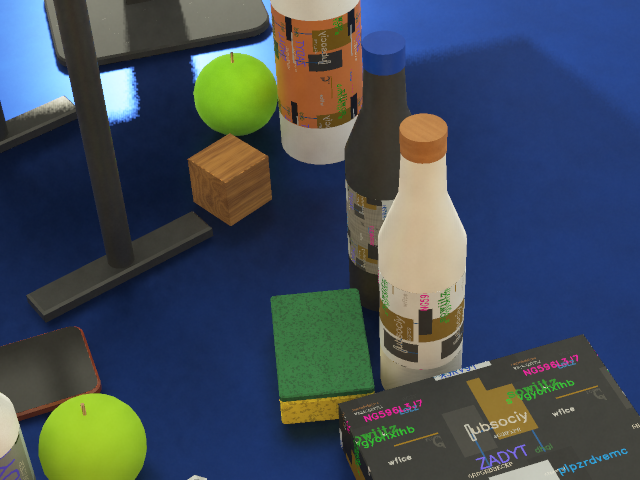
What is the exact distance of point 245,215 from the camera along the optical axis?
1.11m

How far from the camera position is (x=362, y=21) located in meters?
1.34

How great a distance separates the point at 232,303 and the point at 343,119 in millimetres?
207

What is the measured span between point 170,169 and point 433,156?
0.41 metres

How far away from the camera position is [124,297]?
41.22 inches

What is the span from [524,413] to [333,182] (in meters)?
0.34

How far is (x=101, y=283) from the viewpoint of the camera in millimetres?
1044

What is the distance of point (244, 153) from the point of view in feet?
3.62

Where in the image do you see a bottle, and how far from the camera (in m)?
(421, 263), 0.854 m

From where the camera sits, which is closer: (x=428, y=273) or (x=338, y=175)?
(x=428, y=273)

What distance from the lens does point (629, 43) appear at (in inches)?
50.65

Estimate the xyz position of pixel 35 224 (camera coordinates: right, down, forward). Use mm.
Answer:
(-245, -13, 1120)

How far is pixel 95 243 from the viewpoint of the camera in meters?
1.10

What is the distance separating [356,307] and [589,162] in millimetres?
295

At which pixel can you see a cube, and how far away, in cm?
(230,179), 107.7 cm

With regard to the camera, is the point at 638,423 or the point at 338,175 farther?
the point at 338,175

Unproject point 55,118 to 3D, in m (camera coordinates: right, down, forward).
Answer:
(-0.248, -0.114, 1.215)

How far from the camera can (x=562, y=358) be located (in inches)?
36.04
